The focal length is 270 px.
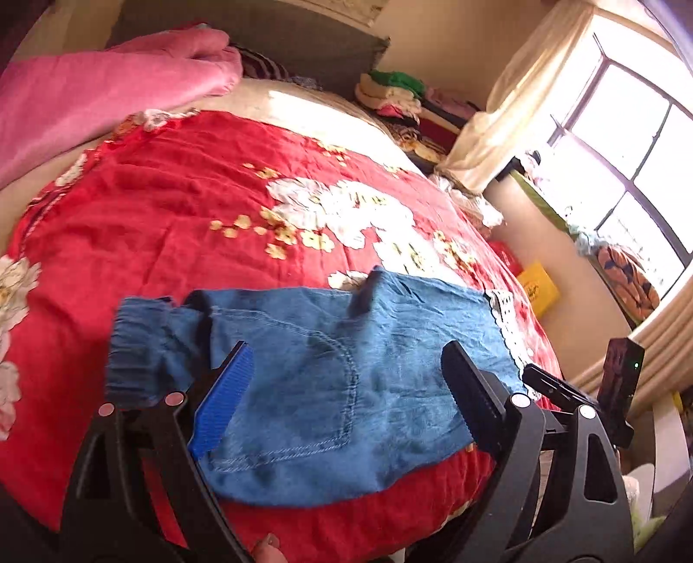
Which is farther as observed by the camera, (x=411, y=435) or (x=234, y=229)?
(x=234, y=229)

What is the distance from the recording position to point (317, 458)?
146mm

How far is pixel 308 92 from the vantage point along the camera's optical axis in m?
1.288

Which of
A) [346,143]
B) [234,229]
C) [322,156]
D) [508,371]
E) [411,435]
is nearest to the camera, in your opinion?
[411,435]

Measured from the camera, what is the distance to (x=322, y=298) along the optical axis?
24.7 cm

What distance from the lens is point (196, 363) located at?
0.133m

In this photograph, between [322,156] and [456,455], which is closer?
[456,455]

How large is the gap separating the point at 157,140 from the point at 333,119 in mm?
774

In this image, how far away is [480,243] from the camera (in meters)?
0.581

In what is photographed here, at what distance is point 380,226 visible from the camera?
1.414 ft

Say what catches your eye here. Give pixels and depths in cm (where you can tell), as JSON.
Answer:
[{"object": "pink blanket", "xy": [100, 95]}, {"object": "sunlit window", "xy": [628, 165]}, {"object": "blue denim pants", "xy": [312, 368], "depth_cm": 18.6}, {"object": "red flowered bedspread", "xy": [173, 195], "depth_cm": 25.8}]

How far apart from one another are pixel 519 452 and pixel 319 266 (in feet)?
0.912

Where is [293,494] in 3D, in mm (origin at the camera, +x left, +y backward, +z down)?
(34, -128, 142)

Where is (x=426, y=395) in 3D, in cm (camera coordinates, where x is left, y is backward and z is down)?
(-8.0, -23.6, 11.7)

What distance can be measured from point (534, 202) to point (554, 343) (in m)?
0.967

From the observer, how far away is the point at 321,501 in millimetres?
135

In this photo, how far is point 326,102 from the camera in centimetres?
119.4

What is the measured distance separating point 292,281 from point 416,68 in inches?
89.72
